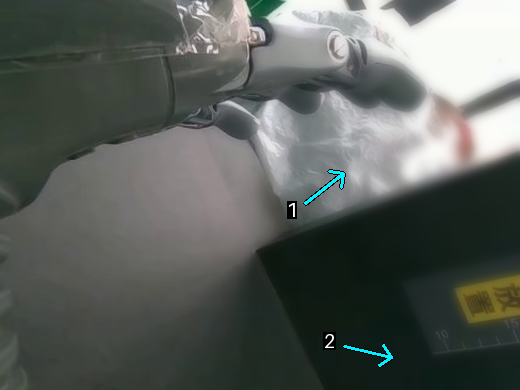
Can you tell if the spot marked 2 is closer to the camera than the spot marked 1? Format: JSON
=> {"result": true}
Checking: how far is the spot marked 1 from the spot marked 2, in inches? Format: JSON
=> {"result_in": 6.1}
